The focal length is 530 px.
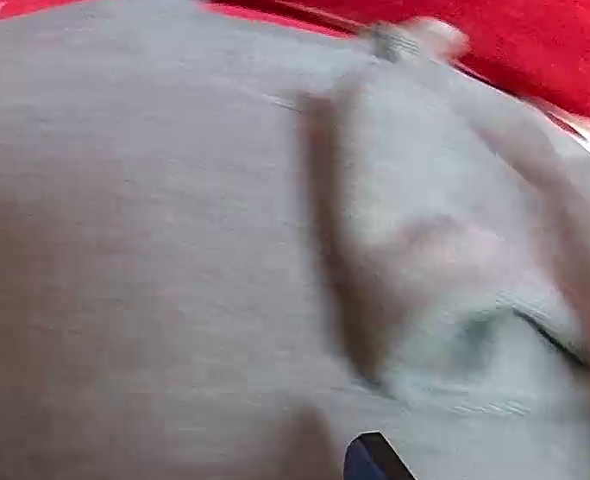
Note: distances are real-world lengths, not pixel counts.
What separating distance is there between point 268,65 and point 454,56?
0.14 m

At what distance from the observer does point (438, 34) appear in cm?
28.3

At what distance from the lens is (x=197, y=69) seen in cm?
19.9

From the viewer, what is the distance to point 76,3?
0.699 ft

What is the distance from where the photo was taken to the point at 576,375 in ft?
0.55

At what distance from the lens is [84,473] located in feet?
0.35

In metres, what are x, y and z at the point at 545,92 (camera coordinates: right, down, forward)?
(0.171, -0.097, 0.314)

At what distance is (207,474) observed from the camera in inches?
4.69

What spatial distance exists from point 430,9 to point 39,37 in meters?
0.20

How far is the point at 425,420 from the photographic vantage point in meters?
0.15

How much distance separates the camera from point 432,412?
0.15m

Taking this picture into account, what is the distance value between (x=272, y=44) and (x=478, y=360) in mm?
161

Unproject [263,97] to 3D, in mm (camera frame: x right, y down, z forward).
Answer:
(-10, -55, 202)

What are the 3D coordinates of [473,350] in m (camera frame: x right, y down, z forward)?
(0.055, 0.031, 0.151)

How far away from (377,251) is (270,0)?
6.78 inches

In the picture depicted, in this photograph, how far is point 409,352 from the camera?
0.14 metres
